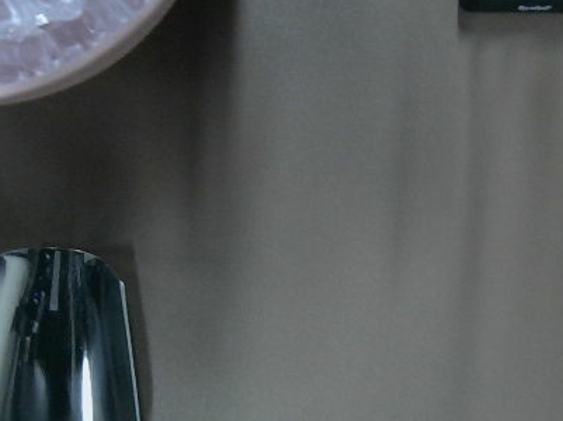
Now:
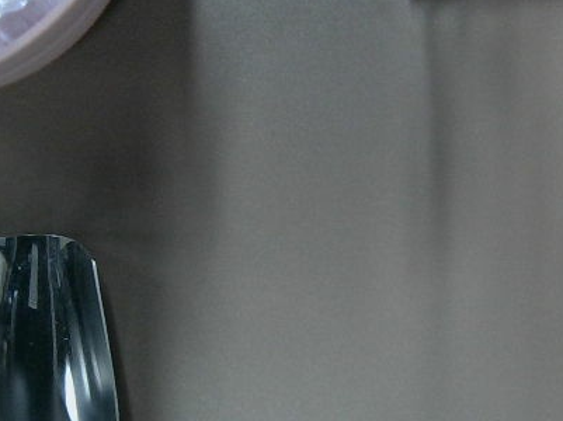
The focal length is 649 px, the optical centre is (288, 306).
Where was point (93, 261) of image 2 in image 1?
[120, 281]
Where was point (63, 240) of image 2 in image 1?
[87, 256]
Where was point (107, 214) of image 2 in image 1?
[133, 230]
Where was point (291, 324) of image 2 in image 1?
[316, 355]
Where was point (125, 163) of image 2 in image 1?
[156, 179]
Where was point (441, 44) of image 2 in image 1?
[485, 79]
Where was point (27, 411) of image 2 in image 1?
out of view
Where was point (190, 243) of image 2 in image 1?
[218, 266]
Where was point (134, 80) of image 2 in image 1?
[170, 93]
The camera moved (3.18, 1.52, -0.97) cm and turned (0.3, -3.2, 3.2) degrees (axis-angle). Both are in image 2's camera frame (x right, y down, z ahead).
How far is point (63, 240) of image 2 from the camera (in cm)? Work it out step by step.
Same point in image 1: (87, 256)
Lens distortion: small
Without the rotation = (87, 256) rotated by (-0.3, 3.2, -3.2) degrees = (124, 270)
Disparity in x = 124 − 63 = 61 px
Pixels from centre = 124 − 288 = -164 px
Depth = (focal length × move right − pixels from centre × move ahead) / disparity = (649 × 3.18 − (-164) × (-0.97)) / 61 = (2063.82 − 159.08) / 61 = 1904.74 / 61 = 31.2 cm
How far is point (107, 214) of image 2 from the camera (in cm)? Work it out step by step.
Same point in image 1: (133, 230)
Lens distortion: small
Without the rotation = (133, 230) rotated by (-0.3, 3.2, -3.2) degrees = (167, 242)
Disparity in x = 167 − 107 = 60 px
Pixels from centre = 167 − 288 = -121 px
Depth = (focal length × move right − pixels from centre × move ahead) / disparity = (649 × 3.18 − (-121) × (-0.97)) / 60 = (2063.82 − 117.37) / 60 = 1946.45 / 60 = 32.4 cm
